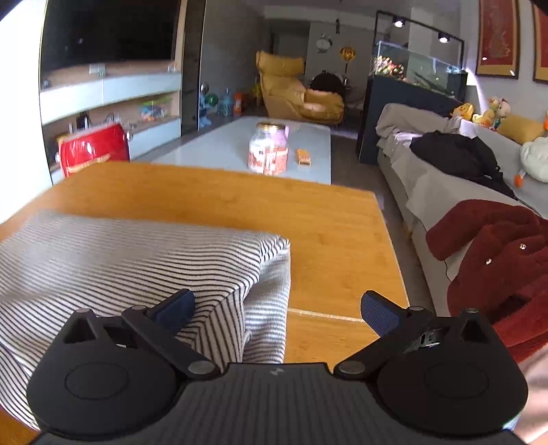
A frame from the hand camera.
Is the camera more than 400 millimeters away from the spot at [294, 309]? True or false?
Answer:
False
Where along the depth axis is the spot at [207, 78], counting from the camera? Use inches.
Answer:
Approx. 124.4 inches
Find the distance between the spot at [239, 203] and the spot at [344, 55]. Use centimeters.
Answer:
Approx. 613.7 centimeters
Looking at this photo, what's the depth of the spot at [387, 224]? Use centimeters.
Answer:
Approx. 136.1 centimeters
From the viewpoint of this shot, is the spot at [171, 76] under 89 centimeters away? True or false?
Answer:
False
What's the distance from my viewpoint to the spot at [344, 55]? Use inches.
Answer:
Approx. 184.5 inches
